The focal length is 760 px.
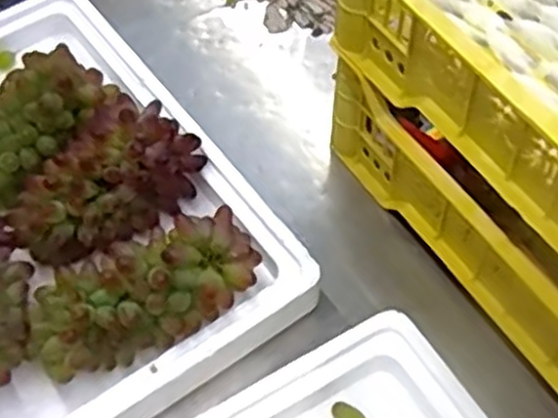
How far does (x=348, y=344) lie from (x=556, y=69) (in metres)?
0.248

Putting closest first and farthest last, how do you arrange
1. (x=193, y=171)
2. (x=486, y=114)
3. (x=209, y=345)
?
(x=486, y=114)
(x=209, y=345)
(x=193, y=171)

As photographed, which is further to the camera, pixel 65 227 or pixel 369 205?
pixel 369 205

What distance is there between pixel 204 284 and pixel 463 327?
226 millimetres

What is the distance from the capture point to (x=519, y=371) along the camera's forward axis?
605 mm

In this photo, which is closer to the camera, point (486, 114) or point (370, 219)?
point (486, 114)

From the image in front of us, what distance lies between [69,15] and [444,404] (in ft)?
1.780

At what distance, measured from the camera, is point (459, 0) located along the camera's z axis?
590mm

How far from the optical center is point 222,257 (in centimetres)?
56.8

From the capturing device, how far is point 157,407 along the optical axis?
22.65 inches

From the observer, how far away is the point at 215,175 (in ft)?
2.206

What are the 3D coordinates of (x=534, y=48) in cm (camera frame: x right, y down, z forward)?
(18.6, -11.7, 55.7)

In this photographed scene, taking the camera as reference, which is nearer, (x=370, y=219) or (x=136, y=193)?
(x=136, y=193)

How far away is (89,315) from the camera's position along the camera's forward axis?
54.5 centimetres

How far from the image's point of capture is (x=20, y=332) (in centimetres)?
55.7

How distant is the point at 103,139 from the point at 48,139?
71mm

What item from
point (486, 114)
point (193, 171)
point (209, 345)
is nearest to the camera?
point (486, 114)

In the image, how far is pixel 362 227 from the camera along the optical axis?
688 mm

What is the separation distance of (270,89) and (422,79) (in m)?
0.256

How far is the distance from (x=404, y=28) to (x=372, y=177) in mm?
175

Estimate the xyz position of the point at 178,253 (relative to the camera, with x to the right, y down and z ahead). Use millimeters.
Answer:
(-74, 33, 565)

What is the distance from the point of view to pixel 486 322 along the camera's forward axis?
0.631m

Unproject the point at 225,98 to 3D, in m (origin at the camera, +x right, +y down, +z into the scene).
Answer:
(-0.055, -0.113, 0.779)
